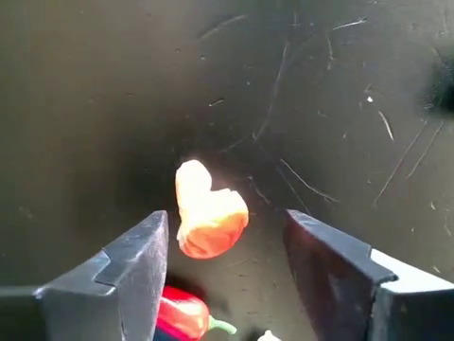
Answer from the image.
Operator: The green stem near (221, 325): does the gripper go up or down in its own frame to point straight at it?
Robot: down
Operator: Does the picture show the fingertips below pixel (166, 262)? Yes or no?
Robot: no
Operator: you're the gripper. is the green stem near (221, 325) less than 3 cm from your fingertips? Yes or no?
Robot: no
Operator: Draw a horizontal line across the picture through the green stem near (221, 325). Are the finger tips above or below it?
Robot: above
